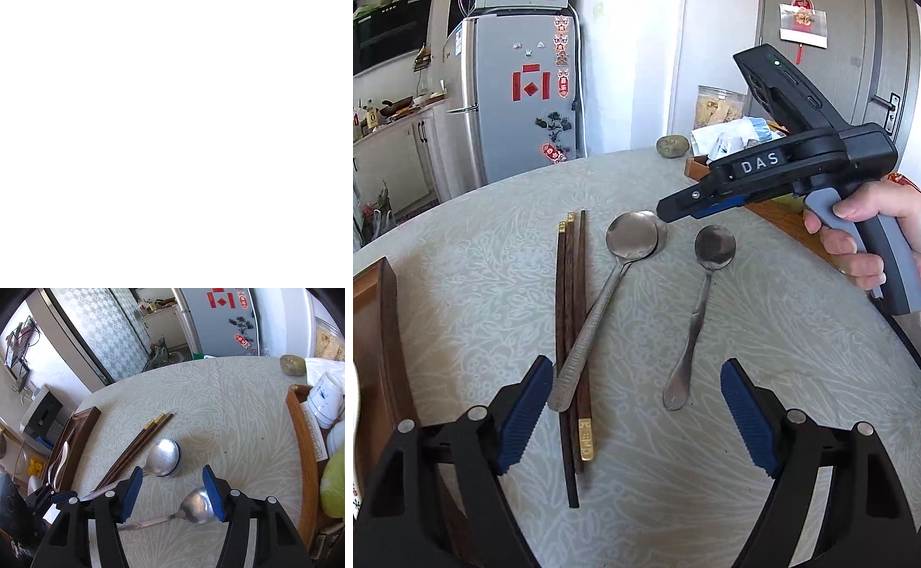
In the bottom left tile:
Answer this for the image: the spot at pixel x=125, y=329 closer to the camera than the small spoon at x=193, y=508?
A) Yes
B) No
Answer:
B)
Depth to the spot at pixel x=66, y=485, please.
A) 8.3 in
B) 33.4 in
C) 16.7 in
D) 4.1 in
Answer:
A)
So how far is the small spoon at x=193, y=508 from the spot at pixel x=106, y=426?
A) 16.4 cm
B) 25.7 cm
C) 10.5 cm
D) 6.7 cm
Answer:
B)
